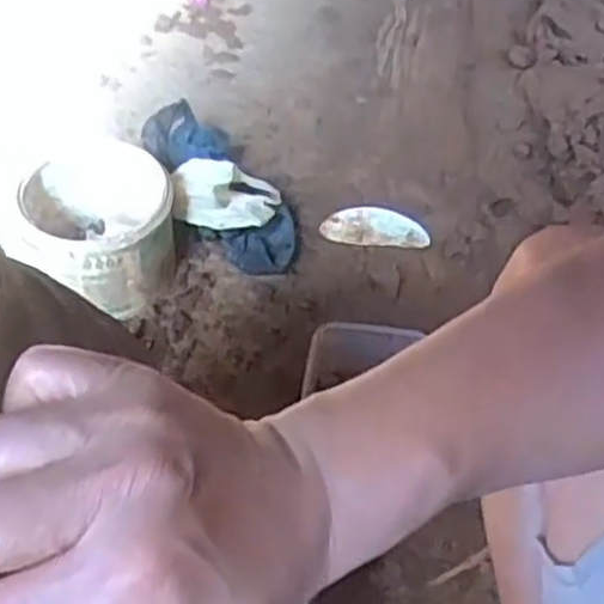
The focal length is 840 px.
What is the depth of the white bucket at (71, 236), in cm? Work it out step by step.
Opposite edges: (111, 139), (111, 316)
Physical size ≈ 21.4 cm
Size in the image = 316 - 139 = 177 px
Distance from the camera = focal length × physical size / size in the image = 840 × 21.4 / 177 = 101.6 cm
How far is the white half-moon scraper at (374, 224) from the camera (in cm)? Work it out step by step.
Opposite edges: (318, 228), (429, 234)
Physical size ≈ 14.7 cm
Size in the image = √((429 - 318)² + (234 - 228)²) = 111 px
Distance from the camera = focal length × physical size / size in the image = 840 × 14.7 / 111 = 111.2 cm
